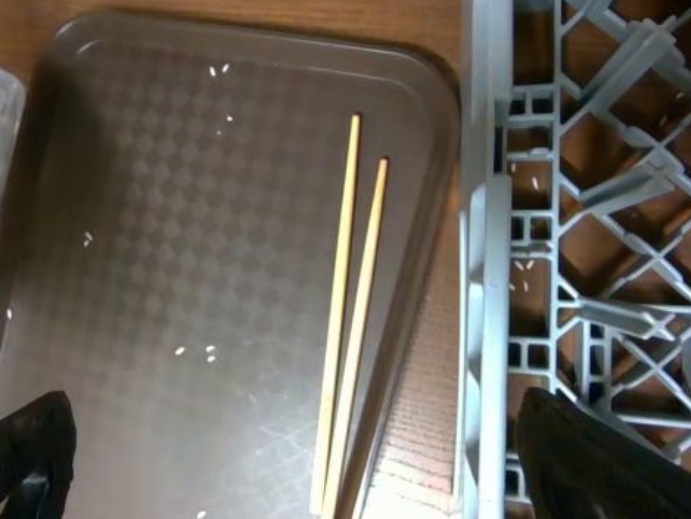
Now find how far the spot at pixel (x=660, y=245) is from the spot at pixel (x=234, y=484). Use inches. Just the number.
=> 10.9
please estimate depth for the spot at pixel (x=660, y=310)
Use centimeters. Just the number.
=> 25.0
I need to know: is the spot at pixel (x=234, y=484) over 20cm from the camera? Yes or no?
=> Yes
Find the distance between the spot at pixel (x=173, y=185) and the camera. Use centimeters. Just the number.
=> 31.3
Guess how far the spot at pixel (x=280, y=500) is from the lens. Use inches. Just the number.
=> 11.6
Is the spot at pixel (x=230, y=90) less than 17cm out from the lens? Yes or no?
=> No
